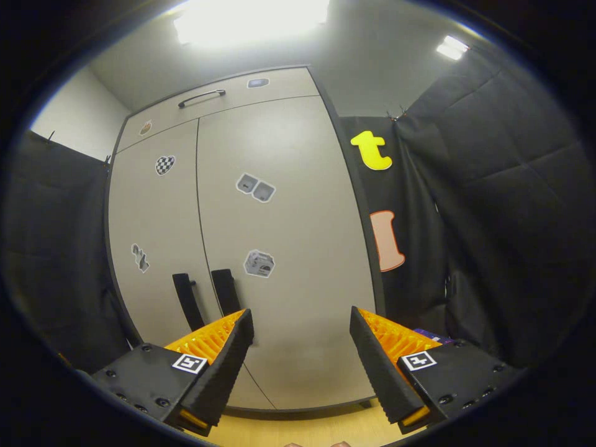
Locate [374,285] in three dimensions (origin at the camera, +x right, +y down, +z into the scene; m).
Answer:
(0.120, 0.112, 0.284)

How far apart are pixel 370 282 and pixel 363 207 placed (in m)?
0.135

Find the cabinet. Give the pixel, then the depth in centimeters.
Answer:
(286, 248), 29.8 centimeters

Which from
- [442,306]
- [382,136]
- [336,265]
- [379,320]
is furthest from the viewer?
[382,136]

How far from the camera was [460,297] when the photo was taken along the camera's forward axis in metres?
0.684

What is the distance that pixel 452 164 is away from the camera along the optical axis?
0.645 meters

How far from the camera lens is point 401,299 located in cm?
85.3

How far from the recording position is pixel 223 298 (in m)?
0.270

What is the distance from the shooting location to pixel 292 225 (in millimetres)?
301

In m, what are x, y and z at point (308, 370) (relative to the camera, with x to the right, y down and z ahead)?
(0.019, 0.311, 0.276)

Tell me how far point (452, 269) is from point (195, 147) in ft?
3.860

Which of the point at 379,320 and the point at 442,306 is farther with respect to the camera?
the point at 442,306

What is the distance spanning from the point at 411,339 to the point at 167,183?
16.60 inches

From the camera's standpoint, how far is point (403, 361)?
0.059 meters

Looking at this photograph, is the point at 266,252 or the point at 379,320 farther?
the point at 266,252

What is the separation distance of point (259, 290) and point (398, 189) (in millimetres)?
928

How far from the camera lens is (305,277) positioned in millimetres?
293

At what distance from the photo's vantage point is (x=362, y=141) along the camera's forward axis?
974 millimetres
